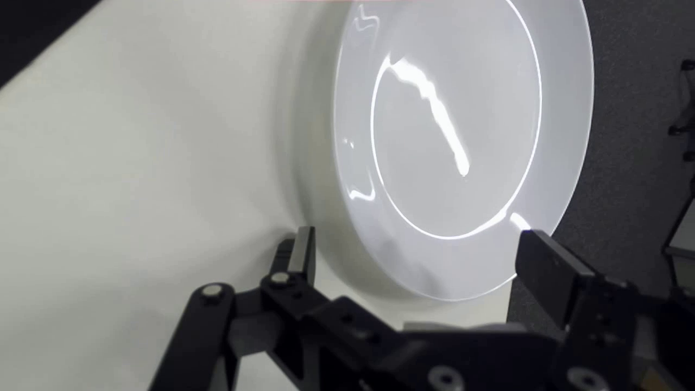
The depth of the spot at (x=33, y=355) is 11.2 centimeters.
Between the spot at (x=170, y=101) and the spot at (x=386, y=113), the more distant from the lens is the spot at (x=386, y=113).
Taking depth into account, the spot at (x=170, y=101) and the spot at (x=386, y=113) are 9.0 centimeters apart.
